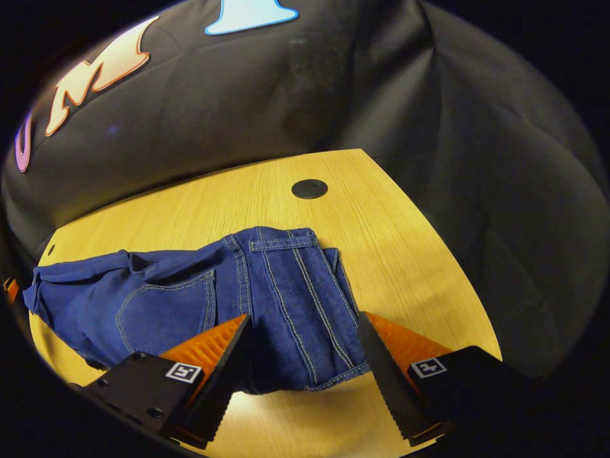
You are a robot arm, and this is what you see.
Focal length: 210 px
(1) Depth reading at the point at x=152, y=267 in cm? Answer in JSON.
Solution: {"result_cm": 18.4}
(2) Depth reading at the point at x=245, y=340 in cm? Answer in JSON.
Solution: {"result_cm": 11.6}
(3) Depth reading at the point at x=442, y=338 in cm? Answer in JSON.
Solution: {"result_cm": 13.2}
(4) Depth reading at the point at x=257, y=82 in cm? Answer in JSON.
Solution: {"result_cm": 28.0}
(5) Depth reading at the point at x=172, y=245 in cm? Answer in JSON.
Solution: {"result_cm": 25.7}
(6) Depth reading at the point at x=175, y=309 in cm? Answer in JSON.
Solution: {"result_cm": 15.8}
